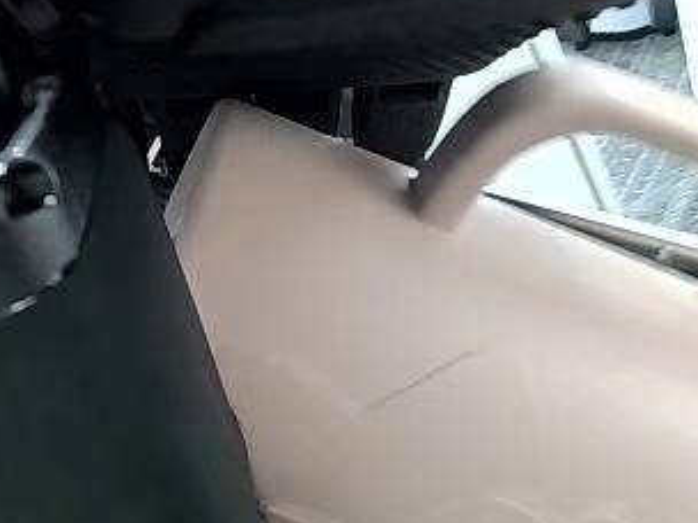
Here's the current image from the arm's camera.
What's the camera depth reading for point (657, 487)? 3.8 in
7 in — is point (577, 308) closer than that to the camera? Yes
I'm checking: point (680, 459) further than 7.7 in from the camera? No
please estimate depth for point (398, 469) 3.5 in
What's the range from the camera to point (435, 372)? 3.5 in
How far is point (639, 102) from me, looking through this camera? 3.5 in
